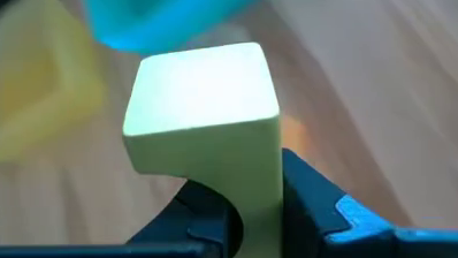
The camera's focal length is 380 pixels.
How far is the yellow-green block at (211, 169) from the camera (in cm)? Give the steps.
True size ≈ 2.9 cm
Edge pixels: (142, 173), (281, 167)
Apparent size = √((281 - 142)² + (173 - 167)²) = 139 px
Depth = focal length · true size / apparent size = 380 · 2.9 / 139 = 7.9 cm
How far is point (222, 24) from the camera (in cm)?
35.7
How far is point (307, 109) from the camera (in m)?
0.304
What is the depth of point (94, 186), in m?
0.381
